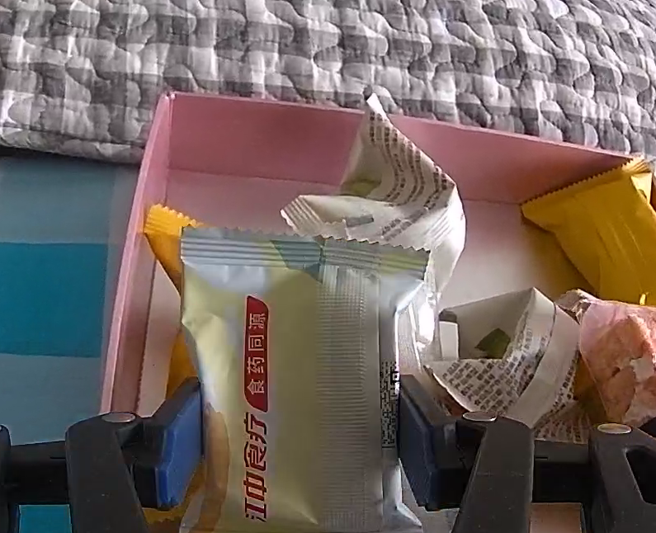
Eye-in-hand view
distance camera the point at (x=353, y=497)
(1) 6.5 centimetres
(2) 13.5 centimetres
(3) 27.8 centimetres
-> 2
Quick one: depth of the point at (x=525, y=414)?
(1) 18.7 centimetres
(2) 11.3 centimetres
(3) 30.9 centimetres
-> 1
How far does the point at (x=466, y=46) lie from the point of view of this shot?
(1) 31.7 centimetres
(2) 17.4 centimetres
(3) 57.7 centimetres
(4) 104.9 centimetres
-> 1
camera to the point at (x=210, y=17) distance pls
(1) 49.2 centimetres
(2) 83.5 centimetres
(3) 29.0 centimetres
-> 3
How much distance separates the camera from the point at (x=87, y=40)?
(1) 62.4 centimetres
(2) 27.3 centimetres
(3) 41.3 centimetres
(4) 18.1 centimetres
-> 2
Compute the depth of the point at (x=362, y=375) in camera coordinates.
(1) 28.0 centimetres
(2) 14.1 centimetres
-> 2
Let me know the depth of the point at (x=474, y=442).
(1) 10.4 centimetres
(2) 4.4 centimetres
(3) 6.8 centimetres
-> 1
